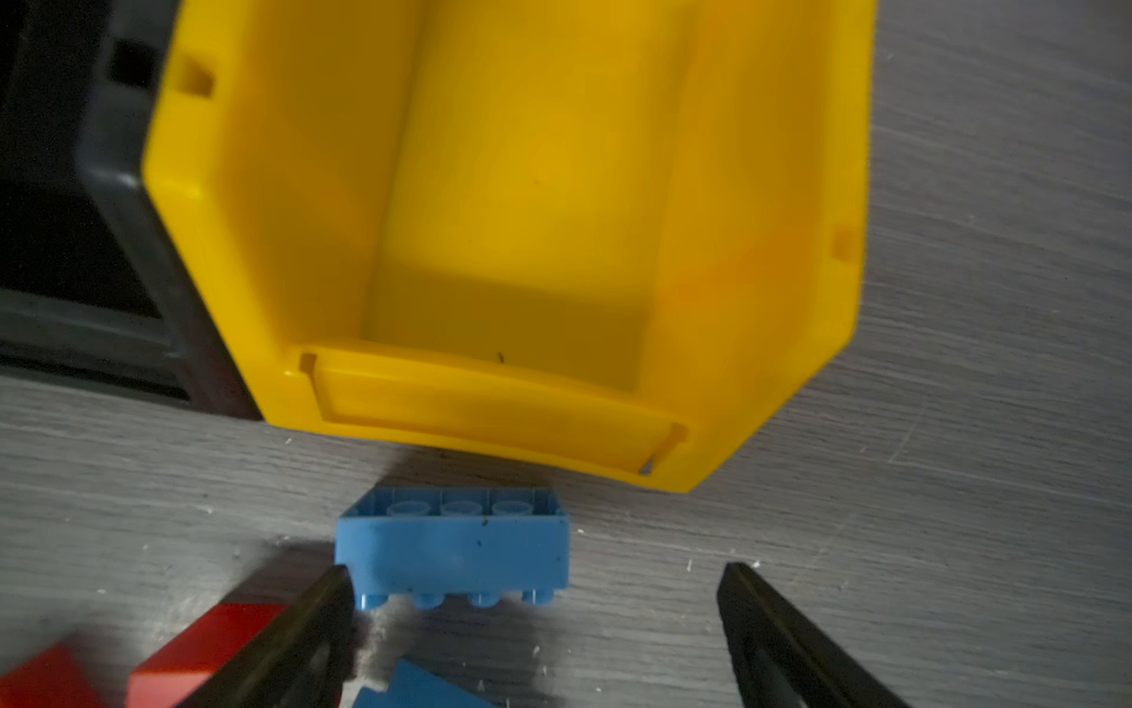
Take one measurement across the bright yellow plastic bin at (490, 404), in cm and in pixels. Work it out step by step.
Actual size ≈ 12.1 cm
Edges: (174, 246), (865, 246)
Size in pixels = 865 - 174 = 691 px
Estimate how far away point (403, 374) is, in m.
0.093
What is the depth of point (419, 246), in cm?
13.9
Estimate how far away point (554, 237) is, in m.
0.146
